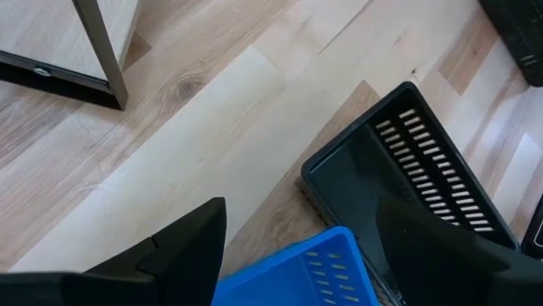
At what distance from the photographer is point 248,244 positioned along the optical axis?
22.1cm

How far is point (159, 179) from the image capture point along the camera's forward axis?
0.209 metres

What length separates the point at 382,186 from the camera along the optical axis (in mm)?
265

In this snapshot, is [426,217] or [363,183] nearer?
[426,217]

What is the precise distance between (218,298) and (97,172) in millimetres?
113

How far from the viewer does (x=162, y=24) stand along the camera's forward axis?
0.751 ft

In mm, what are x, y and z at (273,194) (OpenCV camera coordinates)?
(2, 31, 234)

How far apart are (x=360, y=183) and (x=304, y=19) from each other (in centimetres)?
14.8

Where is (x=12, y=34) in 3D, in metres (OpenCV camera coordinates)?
(-0.132, -0.060, 0.159)

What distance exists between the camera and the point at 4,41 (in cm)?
15.9

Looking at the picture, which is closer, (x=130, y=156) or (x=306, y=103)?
(x=130, y=156)

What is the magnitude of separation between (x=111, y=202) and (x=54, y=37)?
98mm

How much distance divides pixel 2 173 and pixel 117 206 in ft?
0.213

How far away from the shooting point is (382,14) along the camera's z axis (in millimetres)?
302

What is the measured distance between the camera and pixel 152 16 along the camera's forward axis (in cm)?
22.7

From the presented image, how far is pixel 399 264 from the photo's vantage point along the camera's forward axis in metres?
0.091

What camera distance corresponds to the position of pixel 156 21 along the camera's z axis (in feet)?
0.747

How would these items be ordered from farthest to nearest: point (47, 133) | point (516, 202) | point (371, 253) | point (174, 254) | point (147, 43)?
1. point (516, 202)
2. point (371, 253)
3. point (147, 43)
4. point (47, 133)
5. point (174, 254)

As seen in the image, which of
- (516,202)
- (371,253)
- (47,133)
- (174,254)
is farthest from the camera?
(516,202)

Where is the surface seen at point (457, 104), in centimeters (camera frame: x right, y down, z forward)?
(18.7, -4.8, 31.4)

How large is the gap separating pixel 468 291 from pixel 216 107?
0.644ft

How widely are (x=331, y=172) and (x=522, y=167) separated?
233 millimetres
